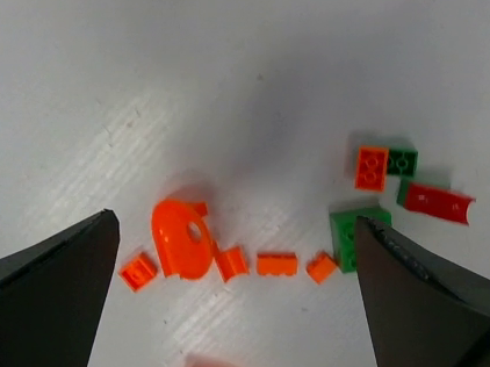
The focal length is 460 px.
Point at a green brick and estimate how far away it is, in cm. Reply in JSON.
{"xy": [402, 159], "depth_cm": 25.7}
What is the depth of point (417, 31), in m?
0.26
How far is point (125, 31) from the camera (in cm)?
25.1
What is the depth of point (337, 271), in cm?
27.8
